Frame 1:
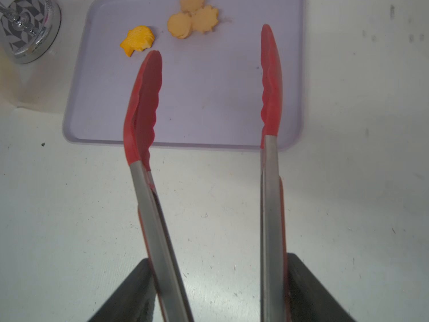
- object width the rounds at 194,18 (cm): 4.1
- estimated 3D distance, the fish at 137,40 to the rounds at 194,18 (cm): 9.7
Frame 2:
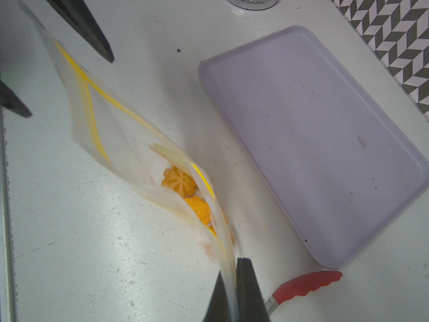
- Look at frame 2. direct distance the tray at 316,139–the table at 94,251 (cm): 37.4
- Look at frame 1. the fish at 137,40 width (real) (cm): 3.9
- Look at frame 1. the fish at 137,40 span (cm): 5.6
